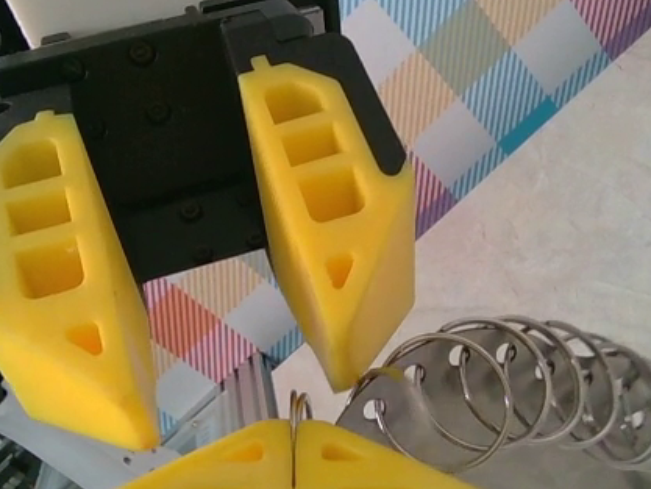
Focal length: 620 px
> Is it more than 0.06 meters from the camera to the point at (x=55, y=158)?
(a) Yes (b) No
a
> What's the distance to the point at (x=386, y=78) from the camera position?
(a) 0.346 meters (b) 0.754 meters (c) 1.644 meters (d) 3.584 meters
b
> depth of the point at (x=522, y=185) relative to the point at (x=247, y=158), how much more
(a) 0.381 meters (b) 1.134 meters (c) 0.789 meters (d) 0.549 meters
d
> Verify: the point at (x=181, y=467) has smaller depth from the camera than the point at (x=72, y=416).
(a) No (b) Yes
b
> How distant is the point at (x=55, y=158) from the point at (x=72, y=416)?
(a) 0.109 meters (b) 0.025 meters (c) 0.012 meters (d) 0.052 meters
d
> Find the distance between the point at (x=337, y=125) and the camera.
(a) 0.175 meters (b) 0.120 meters
b
